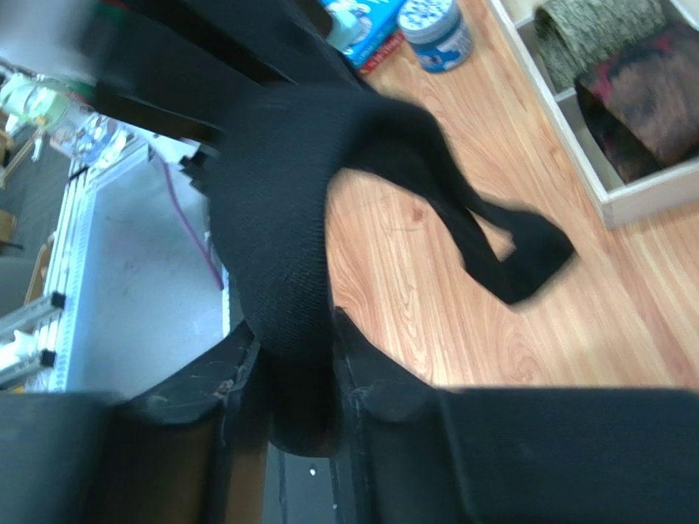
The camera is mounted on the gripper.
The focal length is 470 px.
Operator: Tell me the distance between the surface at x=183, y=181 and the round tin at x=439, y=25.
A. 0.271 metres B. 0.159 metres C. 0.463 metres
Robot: C
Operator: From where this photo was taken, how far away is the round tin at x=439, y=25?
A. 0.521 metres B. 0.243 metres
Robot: A
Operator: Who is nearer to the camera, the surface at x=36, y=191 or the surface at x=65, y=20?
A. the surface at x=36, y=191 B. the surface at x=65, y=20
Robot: B
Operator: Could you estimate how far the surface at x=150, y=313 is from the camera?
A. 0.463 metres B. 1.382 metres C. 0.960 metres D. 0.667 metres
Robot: D
